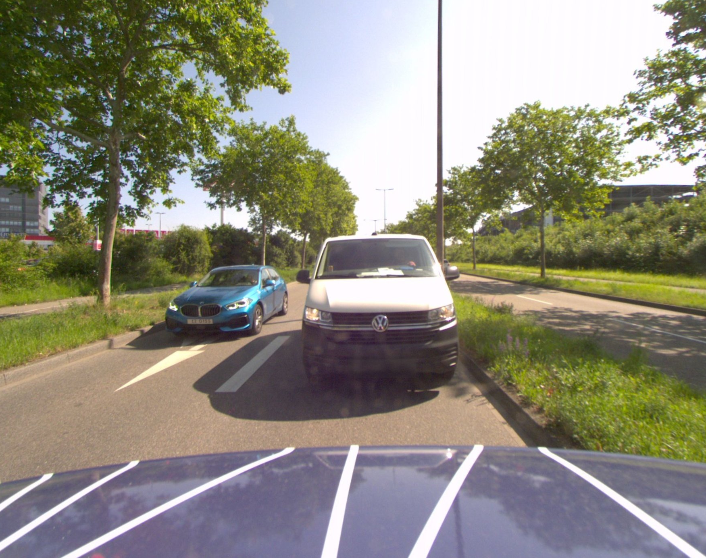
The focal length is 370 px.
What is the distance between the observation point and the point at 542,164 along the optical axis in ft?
72.1

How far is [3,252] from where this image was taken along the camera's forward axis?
47.8ft

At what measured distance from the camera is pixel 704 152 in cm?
1168

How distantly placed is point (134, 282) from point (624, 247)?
1492 inches

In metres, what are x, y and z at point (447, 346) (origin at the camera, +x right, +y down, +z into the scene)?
(1.05, 0.74, 4.09)

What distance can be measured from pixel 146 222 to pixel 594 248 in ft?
123

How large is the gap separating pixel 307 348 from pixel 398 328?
3.40ft

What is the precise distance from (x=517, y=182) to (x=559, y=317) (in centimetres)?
1612

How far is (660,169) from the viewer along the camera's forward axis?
13.0 metres

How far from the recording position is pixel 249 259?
1506 inches

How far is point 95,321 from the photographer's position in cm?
818

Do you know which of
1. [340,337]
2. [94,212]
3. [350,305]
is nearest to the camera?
[340,337]

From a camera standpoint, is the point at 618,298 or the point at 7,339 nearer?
the point at 7,339

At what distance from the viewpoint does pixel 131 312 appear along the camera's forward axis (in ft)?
31.5

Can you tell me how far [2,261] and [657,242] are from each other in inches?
1588

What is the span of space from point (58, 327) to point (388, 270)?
6499 millimetres

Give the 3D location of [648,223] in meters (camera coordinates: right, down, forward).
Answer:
(28.02, -5.26, 34.41)

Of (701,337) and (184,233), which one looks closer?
(701,337)

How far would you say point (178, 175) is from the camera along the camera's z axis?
1254cm

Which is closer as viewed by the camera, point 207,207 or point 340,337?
point 340,337

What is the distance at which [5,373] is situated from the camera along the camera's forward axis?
16.7 feet

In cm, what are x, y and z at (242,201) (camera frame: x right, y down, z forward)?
(-658, -460, 2163)

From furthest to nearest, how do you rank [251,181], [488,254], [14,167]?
[488,254], [251,181], [14,167]
